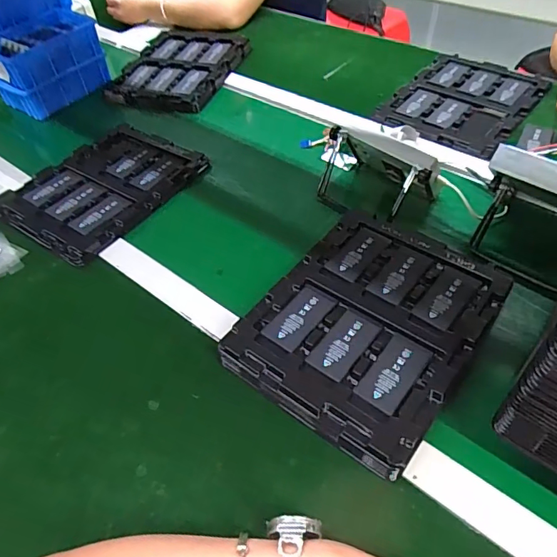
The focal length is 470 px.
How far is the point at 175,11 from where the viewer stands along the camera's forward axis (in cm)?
113.9

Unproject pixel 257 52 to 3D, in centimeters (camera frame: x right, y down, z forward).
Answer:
(-4.6, -49.8, 104.4)

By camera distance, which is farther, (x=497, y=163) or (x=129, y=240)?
(x=129, y=240)

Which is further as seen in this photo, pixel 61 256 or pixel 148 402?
pixel 61 256

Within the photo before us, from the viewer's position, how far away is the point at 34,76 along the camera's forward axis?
86.4cm

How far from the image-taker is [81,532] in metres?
0.428

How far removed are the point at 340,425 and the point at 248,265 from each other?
271 mm

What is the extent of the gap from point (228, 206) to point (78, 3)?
2.125ft

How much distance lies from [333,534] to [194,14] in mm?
1137

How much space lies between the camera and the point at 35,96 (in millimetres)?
878

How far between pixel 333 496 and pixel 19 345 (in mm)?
408

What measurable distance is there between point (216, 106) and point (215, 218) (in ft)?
0.997

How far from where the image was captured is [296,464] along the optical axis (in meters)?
0.459

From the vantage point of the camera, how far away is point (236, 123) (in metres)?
0.859

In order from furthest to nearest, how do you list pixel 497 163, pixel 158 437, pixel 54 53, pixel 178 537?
pixel 54 53, pixel 497 163, pixel 158 437, pixel 178 537

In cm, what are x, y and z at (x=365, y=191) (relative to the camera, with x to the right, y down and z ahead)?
(13.8, -13.7, 74.8)

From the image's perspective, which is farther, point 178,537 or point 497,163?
point 497,163

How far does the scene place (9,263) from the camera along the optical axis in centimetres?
66.0

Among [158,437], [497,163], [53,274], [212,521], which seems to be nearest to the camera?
[212,521]

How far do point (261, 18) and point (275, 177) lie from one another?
620 mm

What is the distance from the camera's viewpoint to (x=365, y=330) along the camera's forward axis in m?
0.510

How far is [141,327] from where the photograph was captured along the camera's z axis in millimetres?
576

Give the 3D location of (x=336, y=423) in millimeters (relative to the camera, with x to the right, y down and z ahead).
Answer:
(54, 136, 444)
